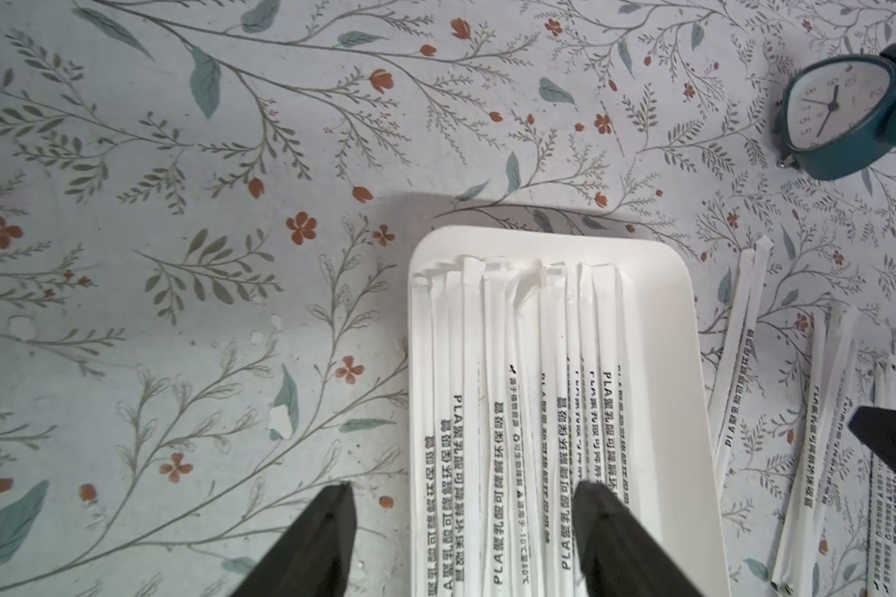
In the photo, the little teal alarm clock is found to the right of the gripper.
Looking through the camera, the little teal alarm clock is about three hundred twenty-six millimetres away.
